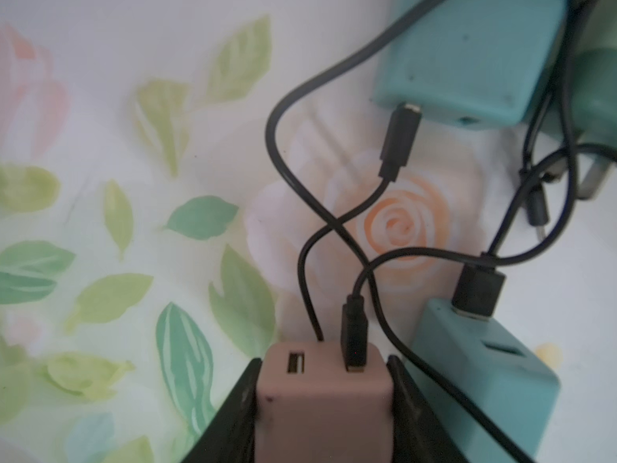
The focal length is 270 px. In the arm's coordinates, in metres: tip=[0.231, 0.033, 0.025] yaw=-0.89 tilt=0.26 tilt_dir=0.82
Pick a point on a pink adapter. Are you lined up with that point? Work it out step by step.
Pink adapter: at (316, 409)
Spot straight below the gripper: (327, 345)
Error right in the picture ~ -0.002 m
Error up in the picture ~ 0.008 m, after correcting for the viewing angle (in raw pixels, the point is below the landing spot)
Picture right, in the arm's axes = (cos(yaw), sin(yaw)) = (cos(-0.89), sin(-0.89)) = (0.629, -0.777)
Picture up, in the arm's axes = (-sin(yaw), cos(yaw)) = (0.777, 0.629)
Move = error right * picture right + error up * picture up = -0.002 * (0.629, -0.777) + 0.008 * (0.777, 0.629) = (0.005, 0.007) m
Goal = tip + move = (0.231, 0.033) + (0.005, 0.007) = (0.236, 0.040) m
Distance to move = sqrt(0.005**2 + 0.007**2) = 0.009 m
Lined up (within 0.02 m)? 0.009 < 0.02, so yes
